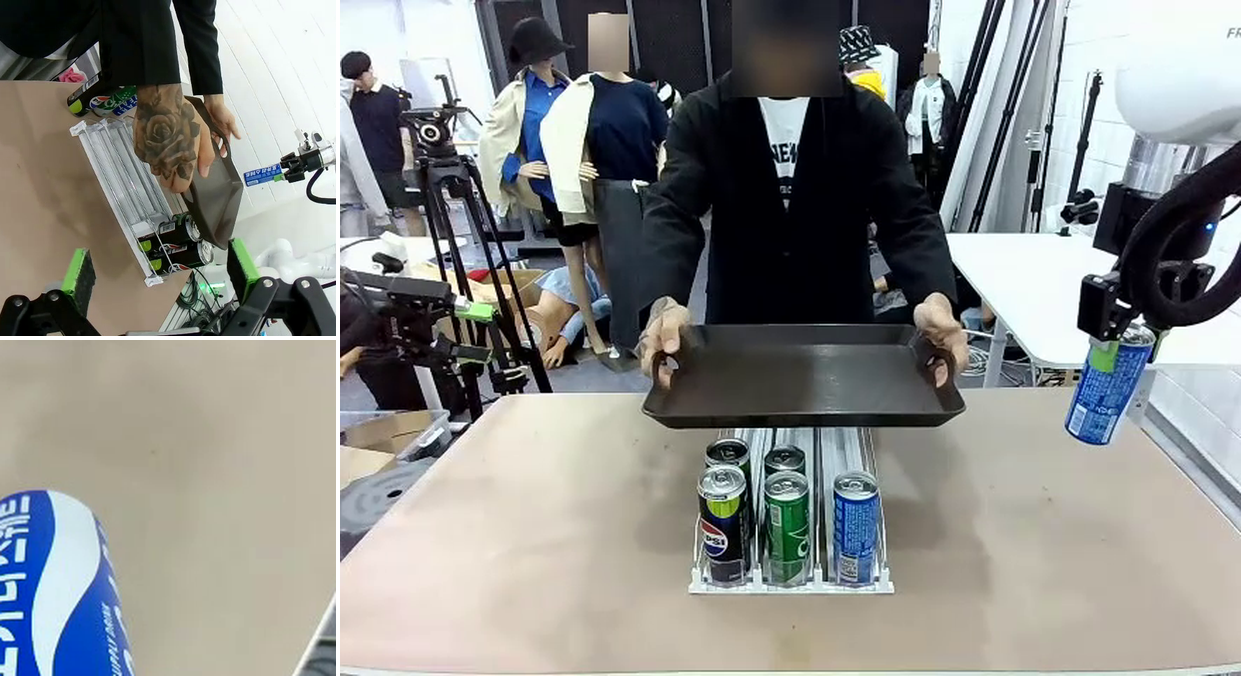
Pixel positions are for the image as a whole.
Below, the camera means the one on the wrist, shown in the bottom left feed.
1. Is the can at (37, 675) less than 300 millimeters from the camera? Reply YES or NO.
YES
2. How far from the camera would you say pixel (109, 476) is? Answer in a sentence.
That's 430 millimeters.
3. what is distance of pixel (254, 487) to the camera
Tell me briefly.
About 455 millimeters.
